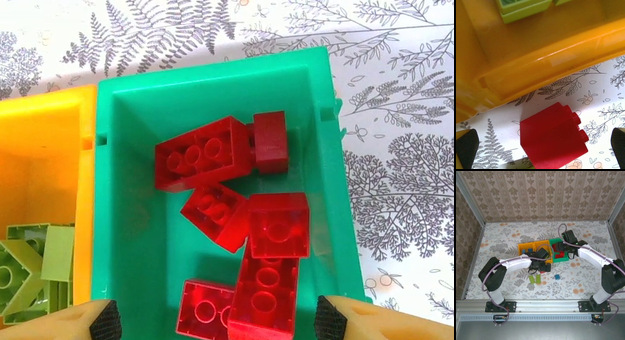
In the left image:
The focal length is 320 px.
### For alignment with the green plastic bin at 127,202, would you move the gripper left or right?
left

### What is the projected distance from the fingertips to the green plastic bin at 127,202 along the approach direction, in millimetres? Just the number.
81

